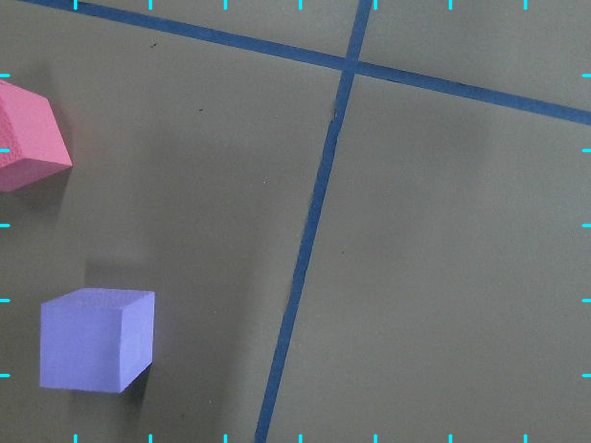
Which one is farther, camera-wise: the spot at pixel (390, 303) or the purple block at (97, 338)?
The spot at pixel (390, 303)
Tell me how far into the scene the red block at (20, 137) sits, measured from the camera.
~30.8 centimeters
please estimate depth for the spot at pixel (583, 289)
~34.9 centimeters
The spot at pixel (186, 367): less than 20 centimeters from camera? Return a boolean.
False
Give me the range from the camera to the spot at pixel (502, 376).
~35.4 centimeters
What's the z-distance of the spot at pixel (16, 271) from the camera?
~37.1 centimeters
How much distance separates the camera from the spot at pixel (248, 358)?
~36.3 centimeters
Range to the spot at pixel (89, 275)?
~36.8 centimeters
